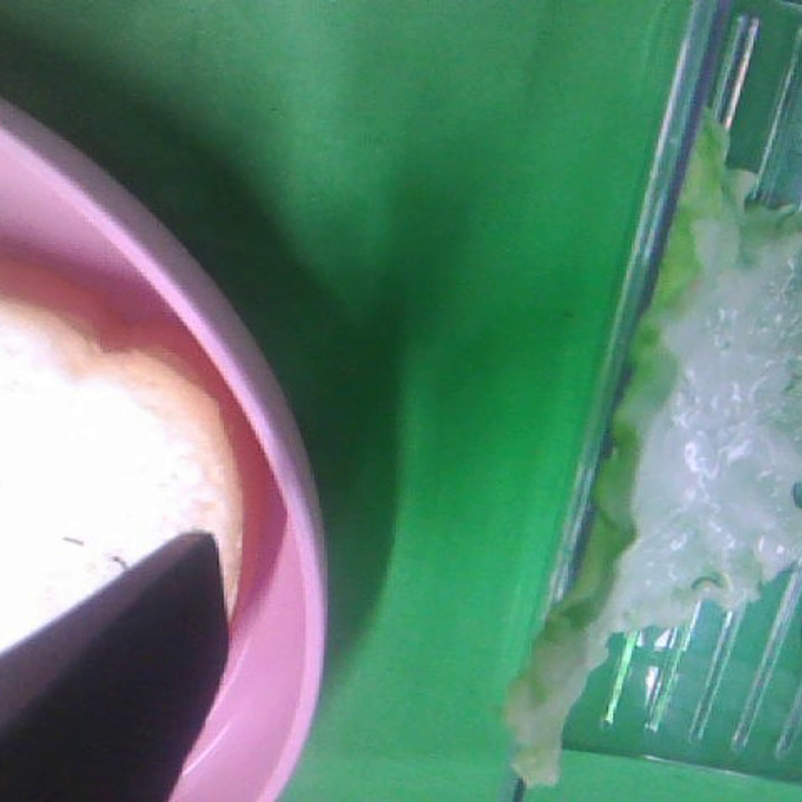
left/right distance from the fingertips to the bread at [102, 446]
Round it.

0.07 metres to the left

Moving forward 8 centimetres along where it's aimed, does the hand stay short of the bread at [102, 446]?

No

